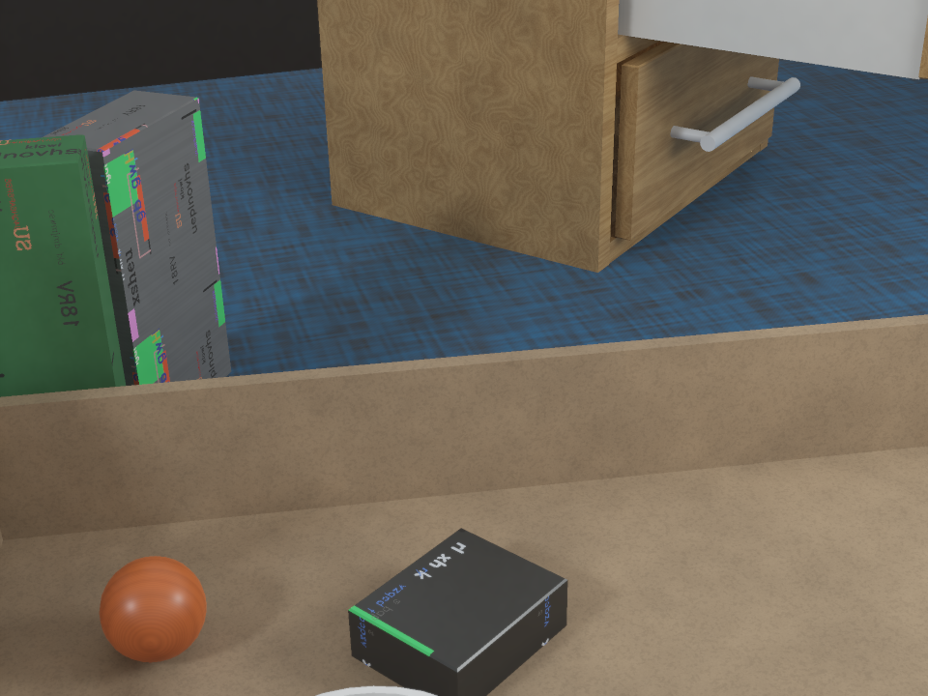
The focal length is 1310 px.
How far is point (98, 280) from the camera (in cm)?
59.3
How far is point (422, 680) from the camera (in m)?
0.512
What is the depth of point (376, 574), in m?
0.588
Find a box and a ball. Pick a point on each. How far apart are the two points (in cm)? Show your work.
Box: at (458, 618), depth: about 52.1 cm
Ball: at (153, 609), depth: about 51.7 cm
Offset across the image: about 12.1 cm
Depth offset = 52.1 - 51.7 = 0.4 cm
Distance = sqrt(offset across the image^2 + depth offset^2) = sqrt(12.1^2 + 0.4^2) = 12.1 cm
